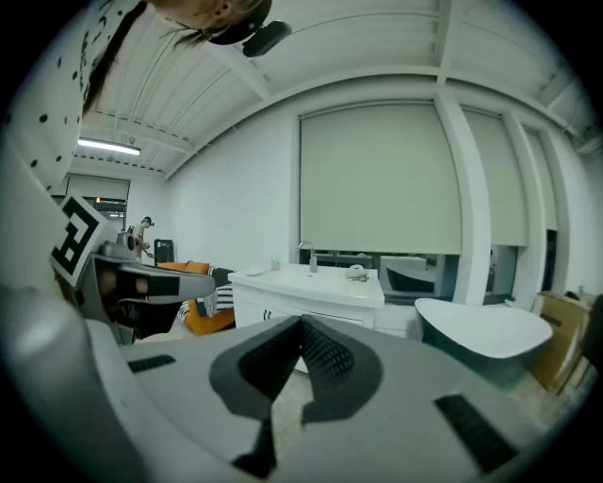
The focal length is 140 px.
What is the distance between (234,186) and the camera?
1.635 m

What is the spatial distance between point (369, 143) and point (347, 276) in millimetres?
1271

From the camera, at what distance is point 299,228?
1479mm

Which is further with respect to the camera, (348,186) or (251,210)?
(251,210)

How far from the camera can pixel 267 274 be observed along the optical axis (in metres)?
1.137

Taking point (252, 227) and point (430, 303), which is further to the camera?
point (252, 227)

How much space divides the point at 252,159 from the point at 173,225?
2591mm

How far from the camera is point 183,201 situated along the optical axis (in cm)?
230.8

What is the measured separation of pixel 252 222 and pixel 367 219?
1187 millimetres

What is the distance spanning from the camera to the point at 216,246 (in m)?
1.803

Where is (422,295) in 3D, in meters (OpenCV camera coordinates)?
(1.308, 0.579, 1.228)

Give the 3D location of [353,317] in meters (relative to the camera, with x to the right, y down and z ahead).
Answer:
(0.264, 0.386, 0.663)

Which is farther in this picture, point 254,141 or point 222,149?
point 222,149

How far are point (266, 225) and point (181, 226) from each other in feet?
7.387

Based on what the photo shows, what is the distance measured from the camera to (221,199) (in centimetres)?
173.8

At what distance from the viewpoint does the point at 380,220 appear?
1.162 m

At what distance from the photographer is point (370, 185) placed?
117.8 cm

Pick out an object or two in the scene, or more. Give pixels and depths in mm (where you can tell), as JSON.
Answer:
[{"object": "cabinet", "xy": [307, 290], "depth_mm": 723}, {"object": "orange sofa", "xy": [203, 316], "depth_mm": 1008}, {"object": "white bathtub", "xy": [486, 331]}]
